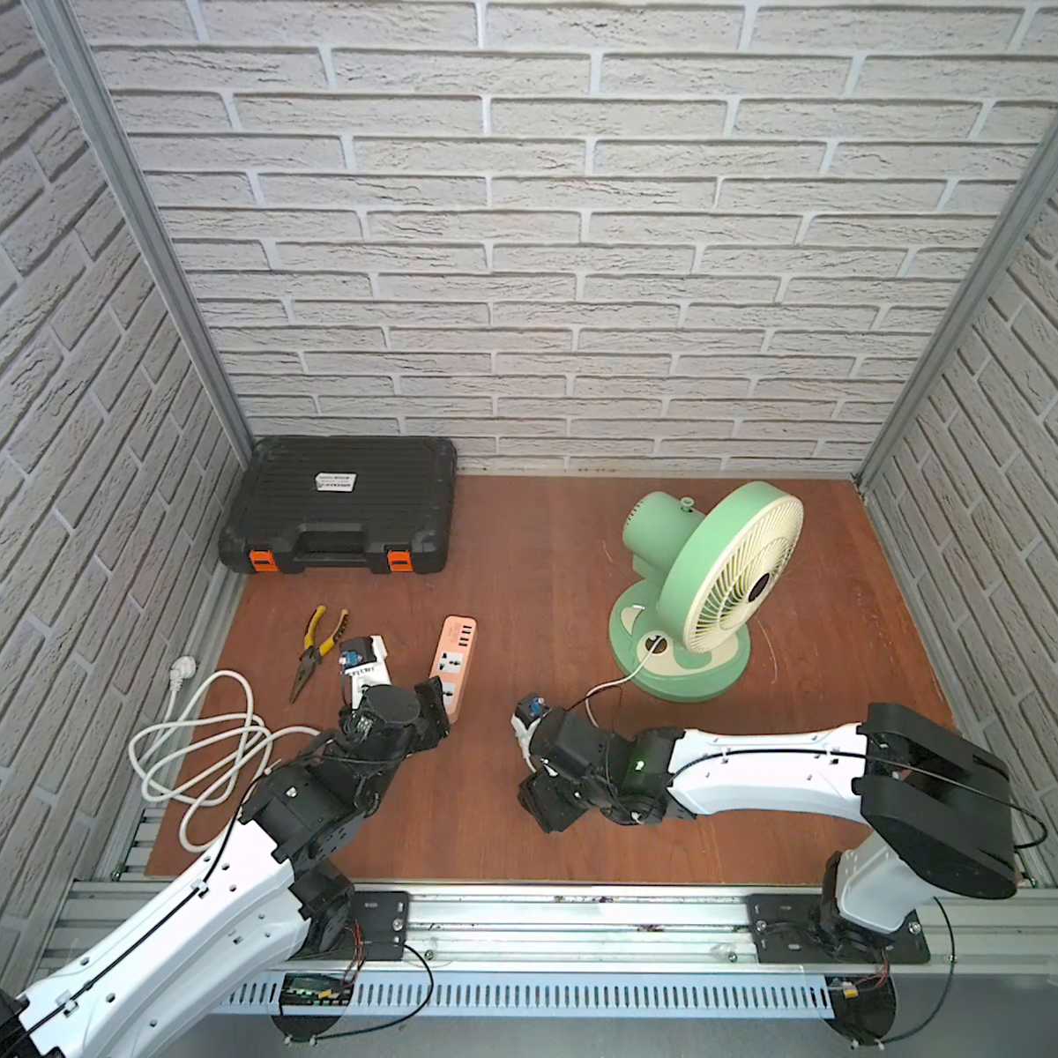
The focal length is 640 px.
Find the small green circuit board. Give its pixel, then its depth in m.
(322, 989), 0.722 m
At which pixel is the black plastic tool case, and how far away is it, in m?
(315, 500), 1.095 m
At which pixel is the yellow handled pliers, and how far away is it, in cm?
(306, 666), 96.2 cm
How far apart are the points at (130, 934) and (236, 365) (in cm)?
86.5
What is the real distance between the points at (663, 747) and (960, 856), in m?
0.246
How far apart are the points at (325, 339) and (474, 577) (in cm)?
46.2
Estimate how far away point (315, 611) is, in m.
1.015
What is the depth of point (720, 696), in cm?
94.4
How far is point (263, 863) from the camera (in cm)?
51.7
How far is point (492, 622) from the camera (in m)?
1.027
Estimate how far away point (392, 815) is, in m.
0.845
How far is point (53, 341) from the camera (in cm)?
72.5
